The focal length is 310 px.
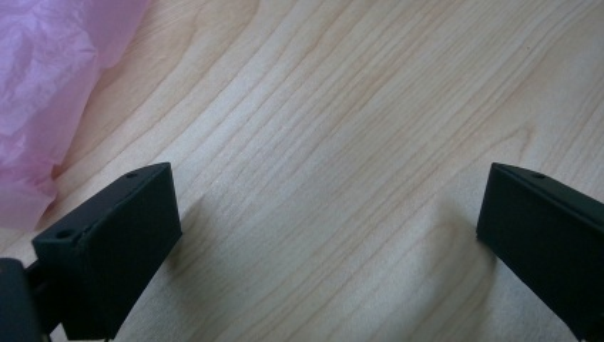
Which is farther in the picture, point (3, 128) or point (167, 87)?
point (167, 87)

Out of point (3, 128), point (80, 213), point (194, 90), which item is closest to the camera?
point (80, 213)

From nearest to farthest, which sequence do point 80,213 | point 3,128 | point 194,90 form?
point 80,213
point 3,128
point 194,90

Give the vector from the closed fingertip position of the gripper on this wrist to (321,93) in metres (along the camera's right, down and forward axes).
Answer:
(-0.002, -0.038, 0.006)

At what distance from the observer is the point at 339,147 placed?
0.11m

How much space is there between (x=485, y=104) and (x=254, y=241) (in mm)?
99

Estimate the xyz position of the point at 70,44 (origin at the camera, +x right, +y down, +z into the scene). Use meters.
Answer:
(-0.077, -0.042, 0.101)

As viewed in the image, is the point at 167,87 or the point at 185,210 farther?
the point at 167,87

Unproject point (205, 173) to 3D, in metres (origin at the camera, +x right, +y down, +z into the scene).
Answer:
(-0.033, 0.001, 0.107)

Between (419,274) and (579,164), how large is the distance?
0.07 m

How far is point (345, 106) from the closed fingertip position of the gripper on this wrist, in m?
0.03

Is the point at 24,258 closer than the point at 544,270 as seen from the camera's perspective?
No

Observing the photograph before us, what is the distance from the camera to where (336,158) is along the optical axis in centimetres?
10.8

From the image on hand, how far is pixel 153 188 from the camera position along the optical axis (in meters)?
0.07

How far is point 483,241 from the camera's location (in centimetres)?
9.5

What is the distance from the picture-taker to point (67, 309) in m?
0.06

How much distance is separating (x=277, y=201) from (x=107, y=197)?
50 millimetres

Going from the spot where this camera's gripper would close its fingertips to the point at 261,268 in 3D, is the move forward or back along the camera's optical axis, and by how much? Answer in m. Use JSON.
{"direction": "back", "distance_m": 0.020}

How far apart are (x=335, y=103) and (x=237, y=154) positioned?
4.2 cm

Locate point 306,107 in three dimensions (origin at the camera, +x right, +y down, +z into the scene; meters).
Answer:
(0.002, -0.024, 0.117)

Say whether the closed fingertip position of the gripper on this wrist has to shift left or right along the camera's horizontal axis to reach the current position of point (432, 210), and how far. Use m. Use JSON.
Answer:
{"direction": "right", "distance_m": 0.033}

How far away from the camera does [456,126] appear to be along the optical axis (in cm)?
11.3

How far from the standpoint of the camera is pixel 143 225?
2.75 inches

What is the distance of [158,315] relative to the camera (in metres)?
0.09

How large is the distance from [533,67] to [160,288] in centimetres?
16.0

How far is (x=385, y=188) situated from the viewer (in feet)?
0.34

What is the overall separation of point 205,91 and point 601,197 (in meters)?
0.14
